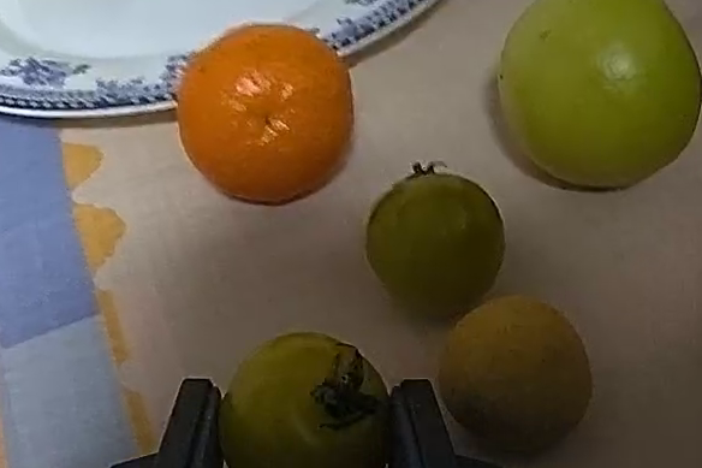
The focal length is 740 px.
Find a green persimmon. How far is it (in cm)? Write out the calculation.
Pixel: (434, 242)
Endpoints: (386, 293), (487, 192)
Span in pixels = sqrt((487 - 386)**2 + (293 - 192)**2) = 143 px
Real span ~ 2.9 cm
Depth = focal length * real span / span in pixels = 740 * 2.9 / 143 = 15.0 cm
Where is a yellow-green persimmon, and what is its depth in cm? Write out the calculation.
Pixel: (304, 420)
Endpoints: (221, 422), (388, 422)
Span in pixels = 388 - 221 = 167 px
Real span ~ 2.4 cm
Depth = focal length * real span / span in pixels = 740 * 2.4 / 167 = 10.6 cm
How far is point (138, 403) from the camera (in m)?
0.145
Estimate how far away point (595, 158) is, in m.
0.151
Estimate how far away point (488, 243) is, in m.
0.143
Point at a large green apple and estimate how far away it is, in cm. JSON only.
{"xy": [599, 80], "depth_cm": 14.4}
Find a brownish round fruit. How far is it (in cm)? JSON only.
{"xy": [515, 374], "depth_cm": 12.1}
